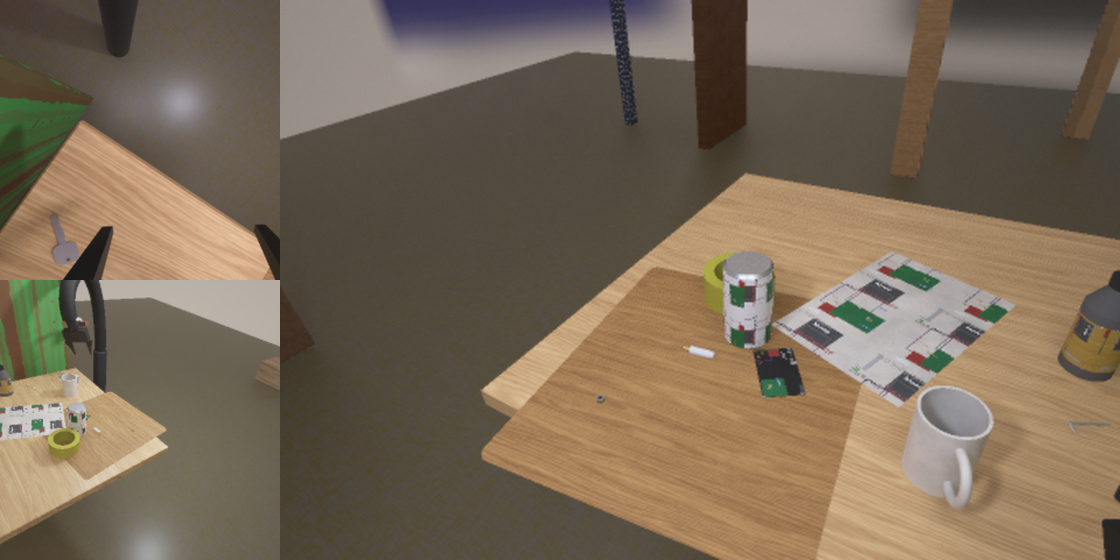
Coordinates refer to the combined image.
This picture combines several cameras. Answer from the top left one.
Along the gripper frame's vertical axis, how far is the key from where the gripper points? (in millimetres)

A correction of 92 mm down.

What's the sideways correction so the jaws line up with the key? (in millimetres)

Probably 119 mm to the left.

